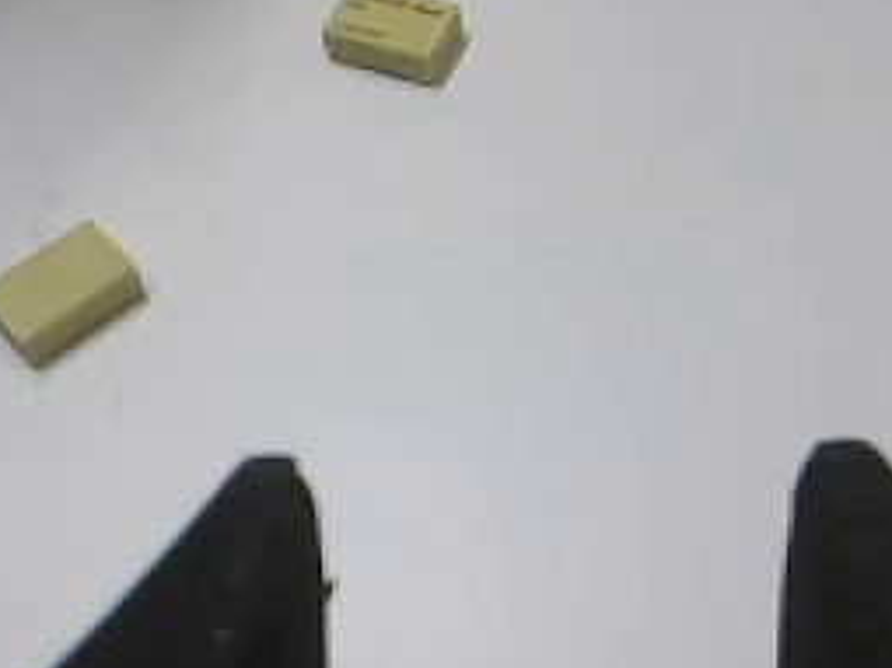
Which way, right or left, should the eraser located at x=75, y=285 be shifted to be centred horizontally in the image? Right
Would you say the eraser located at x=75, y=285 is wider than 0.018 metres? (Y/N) Y
